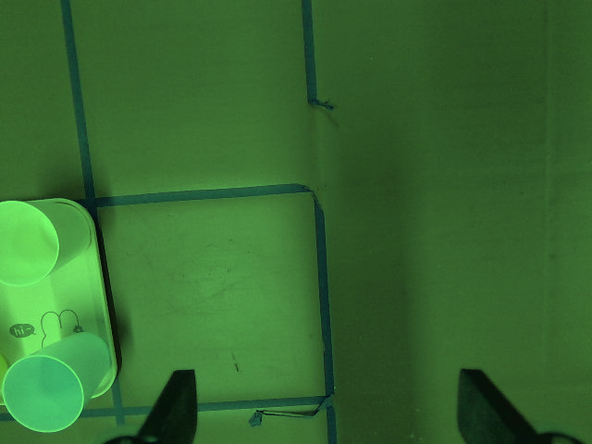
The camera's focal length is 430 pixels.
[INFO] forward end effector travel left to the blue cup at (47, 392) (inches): 10
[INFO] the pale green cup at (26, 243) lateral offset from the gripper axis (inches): 12 left
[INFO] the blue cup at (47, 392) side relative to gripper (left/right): left
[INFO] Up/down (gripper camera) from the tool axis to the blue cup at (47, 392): down
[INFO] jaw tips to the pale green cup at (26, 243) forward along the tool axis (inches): 12
